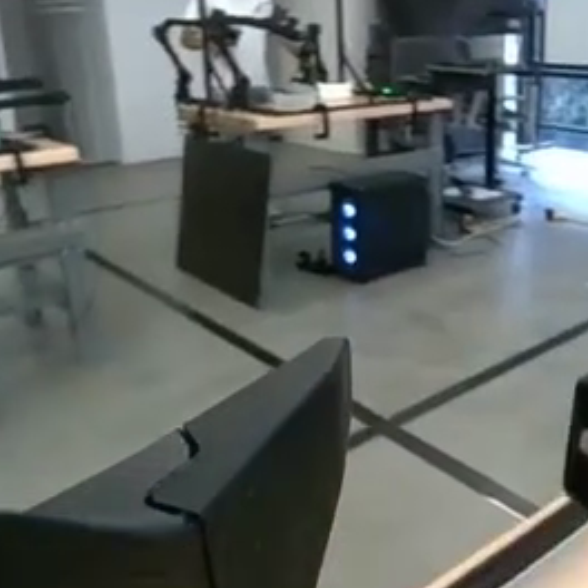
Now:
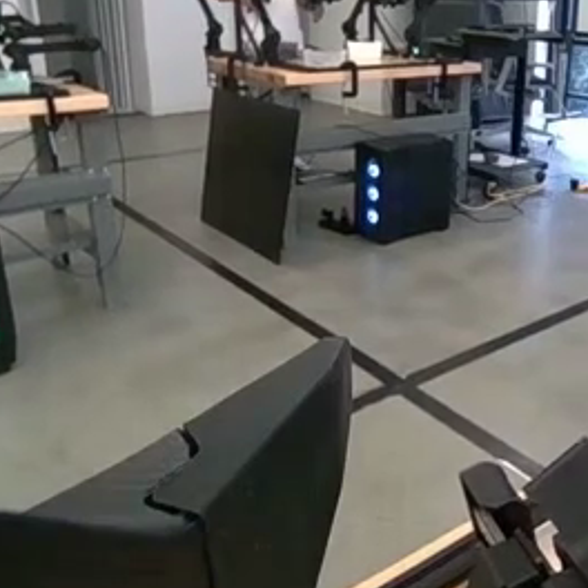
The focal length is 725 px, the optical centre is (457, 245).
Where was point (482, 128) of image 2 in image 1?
[455, 162]
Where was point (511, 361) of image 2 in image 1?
[495, 396]
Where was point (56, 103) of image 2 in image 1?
[24, 158]
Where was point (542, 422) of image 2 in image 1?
[529, 456]
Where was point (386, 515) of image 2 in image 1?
[374, 562]
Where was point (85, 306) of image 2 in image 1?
[59, 362]
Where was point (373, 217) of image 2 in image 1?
[350, 256]
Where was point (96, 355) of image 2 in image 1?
[72, 412]
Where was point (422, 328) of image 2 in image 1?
[404, 367]
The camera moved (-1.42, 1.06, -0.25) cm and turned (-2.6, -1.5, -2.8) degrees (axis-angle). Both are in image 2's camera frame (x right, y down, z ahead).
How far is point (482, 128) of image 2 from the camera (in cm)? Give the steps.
Match in image 1: (455, 162)
Lens distortion: small
With the camera's turn undone = (455, 162) rotated by (2.6, 1.5, 2.8) degrees = (479, 129)
Disparity in x = 479 - 482 = -3 px, too small to triangulate
Depth ≈ 472.2 cm
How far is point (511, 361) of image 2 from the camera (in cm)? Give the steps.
Match in image 1: (495, 396)
Lens distortion: small
With the camera's turn undone = (495, 396) rotated by (2.6, 1.5, 2.8) degrees = (507, 364)
Disparity in x = 507 - 511 = -4 px, too small to triangulate
Depth ≈ 249.9 cm
